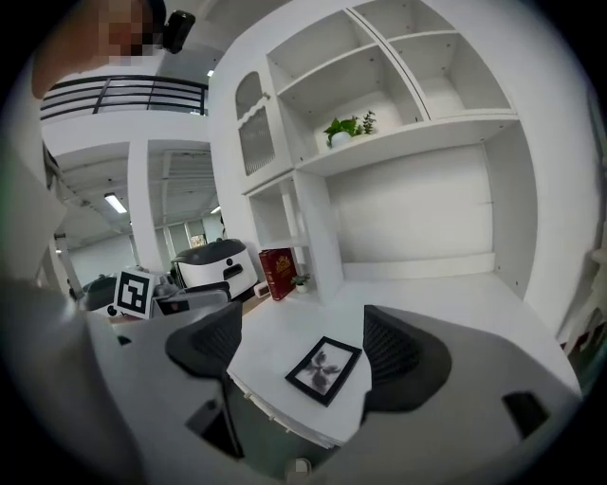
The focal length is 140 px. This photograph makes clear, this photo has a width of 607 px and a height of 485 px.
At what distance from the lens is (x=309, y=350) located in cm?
31.7

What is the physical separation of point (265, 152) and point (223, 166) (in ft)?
3.776

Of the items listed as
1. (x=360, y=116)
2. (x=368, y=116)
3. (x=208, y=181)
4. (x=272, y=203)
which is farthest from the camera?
(x=208, y=181)

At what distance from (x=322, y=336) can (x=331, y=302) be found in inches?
7.02

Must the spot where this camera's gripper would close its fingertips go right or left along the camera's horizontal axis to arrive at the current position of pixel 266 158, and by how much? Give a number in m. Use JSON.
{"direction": "left", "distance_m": 0.122}

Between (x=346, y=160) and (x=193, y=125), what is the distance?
2069mm

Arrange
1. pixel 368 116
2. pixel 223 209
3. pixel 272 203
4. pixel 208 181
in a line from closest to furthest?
1. pixel 368 116
2. pixel 272 203
3. pixel 223 209
4. pixel 208 181

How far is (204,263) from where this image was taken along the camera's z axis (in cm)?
80.6

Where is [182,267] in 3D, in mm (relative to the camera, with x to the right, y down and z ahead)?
(-848, 210, 829)

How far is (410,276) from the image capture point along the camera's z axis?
50.6 centimetres

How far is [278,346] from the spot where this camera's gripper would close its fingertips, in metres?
0.363

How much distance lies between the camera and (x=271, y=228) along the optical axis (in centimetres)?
67.9

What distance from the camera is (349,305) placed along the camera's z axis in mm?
470

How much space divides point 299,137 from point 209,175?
299.2 cm

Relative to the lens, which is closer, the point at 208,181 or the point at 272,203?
the point at 272,203

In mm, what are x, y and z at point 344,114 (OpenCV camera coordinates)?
(182, -535, 490)

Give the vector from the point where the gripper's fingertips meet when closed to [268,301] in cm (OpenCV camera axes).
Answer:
(-14.8, 24.0, 51.0)

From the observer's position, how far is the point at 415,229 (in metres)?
0.496

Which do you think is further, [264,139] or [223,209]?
[223,209]

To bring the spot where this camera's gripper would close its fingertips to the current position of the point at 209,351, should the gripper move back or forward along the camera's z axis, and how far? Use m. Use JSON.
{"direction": "back", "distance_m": 0.056}

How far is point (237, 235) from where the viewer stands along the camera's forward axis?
1379 millimetres

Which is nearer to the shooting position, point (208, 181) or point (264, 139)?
point (264, 139)

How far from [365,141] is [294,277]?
605 millimetres

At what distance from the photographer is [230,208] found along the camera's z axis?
1.349 metres

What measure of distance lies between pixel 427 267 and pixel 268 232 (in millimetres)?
704

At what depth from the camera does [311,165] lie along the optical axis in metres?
0.430

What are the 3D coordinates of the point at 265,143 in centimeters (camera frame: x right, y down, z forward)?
(-13.7, -34.7, 46.0)
